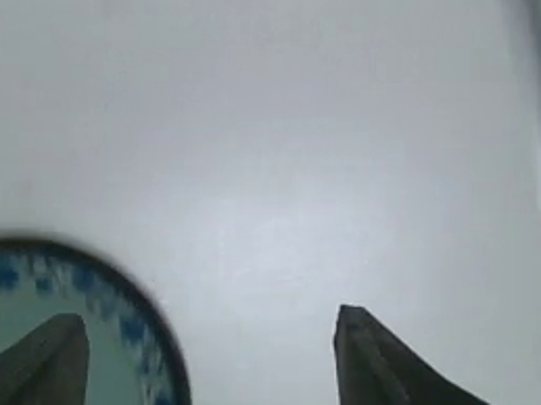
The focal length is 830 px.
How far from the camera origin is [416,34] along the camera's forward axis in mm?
367

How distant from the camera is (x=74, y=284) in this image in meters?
0.341

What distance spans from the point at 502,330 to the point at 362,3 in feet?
0.506

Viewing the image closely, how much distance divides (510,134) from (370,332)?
0.852 feet

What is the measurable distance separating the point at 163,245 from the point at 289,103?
0.082 metres

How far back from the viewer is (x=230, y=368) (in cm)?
34.3

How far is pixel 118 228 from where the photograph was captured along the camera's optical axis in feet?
1.143

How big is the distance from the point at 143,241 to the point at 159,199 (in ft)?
0.063

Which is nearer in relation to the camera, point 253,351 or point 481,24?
point 253,351

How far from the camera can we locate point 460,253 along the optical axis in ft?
1.164

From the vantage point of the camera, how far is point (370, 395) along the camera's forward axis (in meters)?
0.106

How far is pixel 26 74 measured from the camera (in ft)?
1.167

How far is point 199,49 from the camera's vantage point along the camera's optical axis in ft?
1.185

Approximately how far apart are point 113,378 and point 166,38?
147 millimetres

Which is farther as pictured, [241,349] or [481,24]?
[481,24]

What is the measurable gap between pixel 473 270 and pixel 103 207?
0.159m

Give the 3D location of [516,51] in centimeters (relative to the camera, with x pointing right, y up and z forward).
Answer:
(10.8, 6.7, 36.9)

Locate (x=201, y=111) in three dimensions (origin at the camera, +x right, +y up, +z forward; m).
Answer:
(-0.030, 0.039, 0.357)

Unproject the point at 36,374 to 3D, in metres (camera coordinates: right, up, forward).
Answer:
(-0.031, -0.023, 0.108)

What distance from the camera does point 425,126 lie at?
0.362 meters
